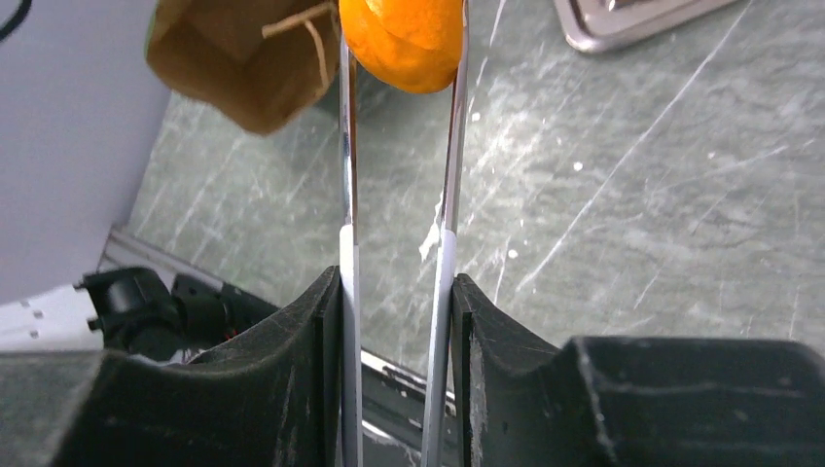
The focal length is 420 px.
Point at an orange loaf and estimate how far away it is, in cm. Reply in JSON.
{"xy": [402, 33], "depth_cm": 12.5}
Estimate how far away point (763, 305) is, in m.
0.29
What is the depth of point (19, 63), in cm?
51.7
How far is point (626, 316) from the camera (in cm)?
33.1
